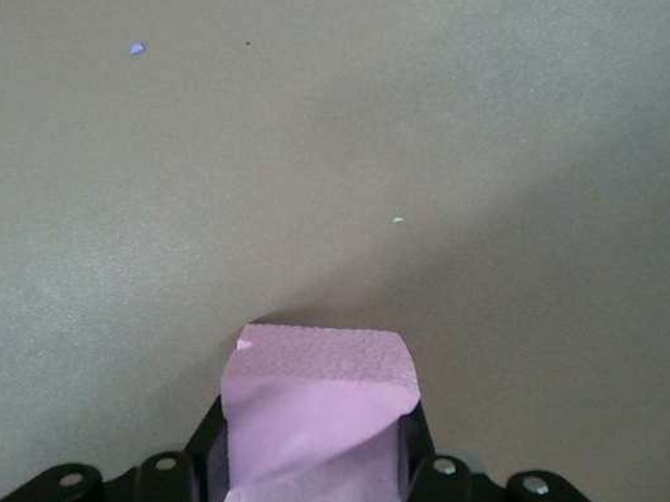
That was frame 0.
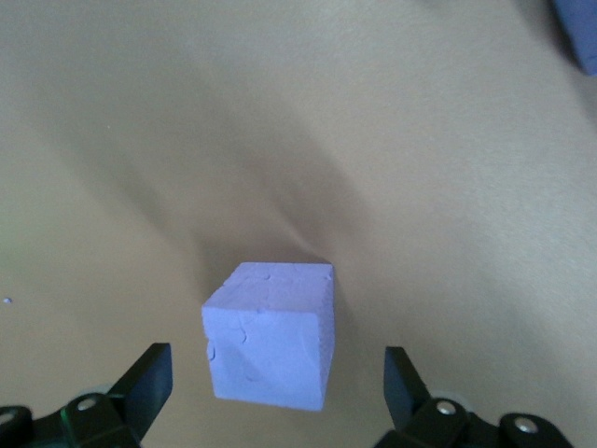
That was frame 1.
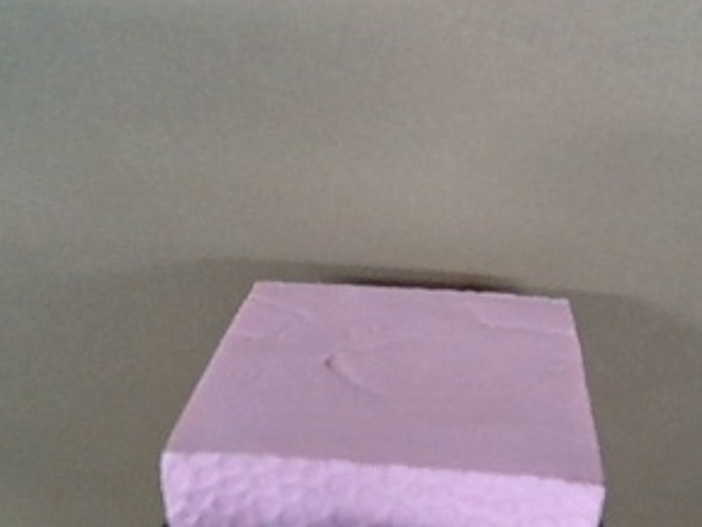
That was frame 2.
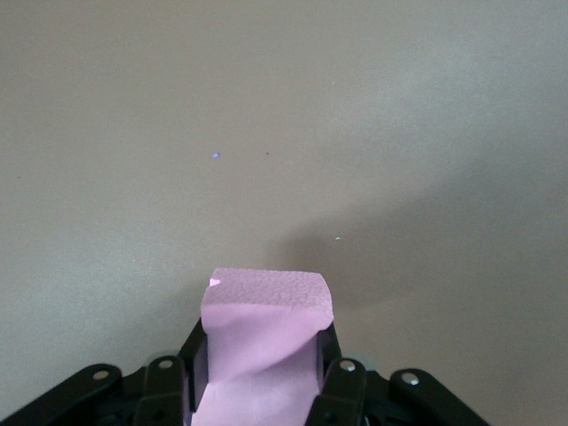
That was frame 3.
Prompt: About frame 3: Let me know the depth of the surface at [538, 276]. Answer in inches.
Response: 10.9 inches

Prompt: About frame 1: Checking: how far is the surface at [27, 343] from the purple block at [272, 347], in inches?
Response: 9.7 inches

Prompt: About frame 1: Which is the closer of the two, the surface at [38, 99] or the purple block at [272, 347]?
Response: The purple block at [272, 347]

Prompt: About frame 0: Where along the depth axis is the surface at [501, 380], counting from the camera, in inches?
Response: 7.9 inches

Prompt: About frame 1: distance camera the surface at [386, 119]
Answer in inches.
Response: 7.6 inches

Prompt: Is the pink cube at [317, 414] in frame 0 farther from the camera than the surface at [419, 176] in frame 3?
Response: Nope

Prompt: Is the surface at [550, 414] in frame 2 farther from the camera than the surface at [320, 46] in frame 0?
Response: Nope

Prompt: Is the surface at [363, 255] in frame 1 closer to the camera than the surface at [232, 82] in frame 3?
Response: Yep

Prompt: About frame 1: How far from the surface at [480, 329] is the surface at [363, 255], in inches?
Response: 3.4 inches

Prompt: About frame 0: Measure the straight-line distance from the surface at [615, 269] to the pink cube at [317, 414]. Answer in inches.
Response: 5.4 inches

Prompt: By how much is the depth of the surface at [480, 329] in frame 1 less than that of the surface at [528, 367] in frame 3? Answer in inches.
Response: 2.3 inches

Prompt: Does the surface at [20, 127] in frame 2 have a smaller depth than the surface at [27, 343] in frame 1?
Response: Yep

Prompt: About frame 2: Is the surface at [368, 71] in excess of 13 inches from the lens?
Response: Nope

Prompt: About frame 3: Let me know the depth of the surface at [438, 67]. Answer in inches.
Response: 10.6 inches

